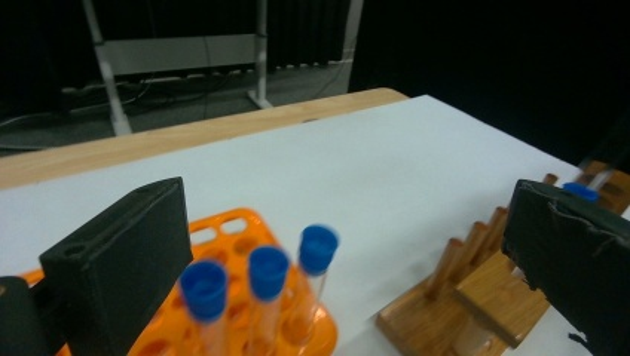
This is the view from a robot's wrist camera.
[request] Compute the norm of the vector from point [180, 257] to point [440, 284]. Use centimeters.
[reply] Somewhere around 20.1 cm.
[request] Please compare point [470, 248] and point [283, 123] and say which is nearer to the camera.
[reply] That's point [470, 248].
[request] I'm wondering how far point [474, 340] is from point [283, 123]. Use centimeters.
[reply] I'd say 39.9 cm.
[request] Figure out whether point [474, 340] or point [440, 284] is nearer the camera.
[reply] Point [474, 340] is in front.
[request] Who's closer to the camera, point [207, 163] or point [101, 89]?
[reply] It looks like point [207, 163] is nearer.
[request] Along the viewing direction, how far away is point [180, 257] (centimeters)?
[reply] 8.1 cm, roughly.
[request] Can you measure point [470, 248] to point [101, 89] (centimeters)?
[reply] roughly 220.6 cm
